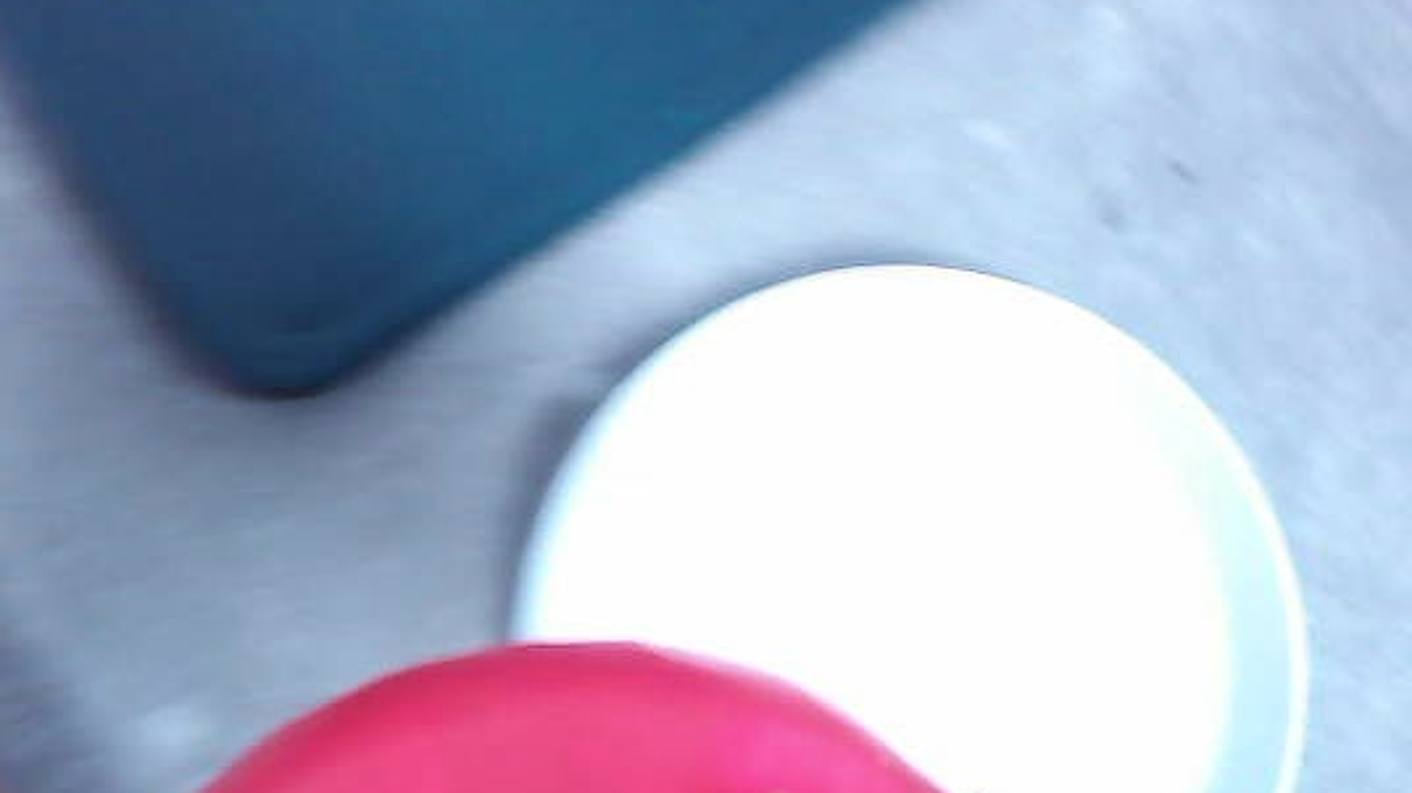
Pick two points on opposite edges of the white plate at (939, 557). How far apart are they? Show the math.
True size ~ 18.2 cm
Edges: (618, 394), (1306, 693)
Apparent size = sqrt((1306 - 618)**2 + (693 - 394)**2) = 750 px
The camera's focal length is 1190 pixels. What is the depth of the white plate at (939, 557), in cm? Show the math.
Distance = focal length * true size / apparent size = 1190 * 18.2 / 750 = 28.9 cm
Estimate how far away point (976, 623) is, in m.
0.30
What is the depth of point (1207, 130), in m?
0.33
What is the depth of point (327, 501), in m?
0.29
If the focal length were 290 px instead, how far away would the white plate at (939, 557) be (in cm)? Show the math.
Distance = focal length * true size / apparent size = 290 * 18.2 / 750 = 7.0 cm
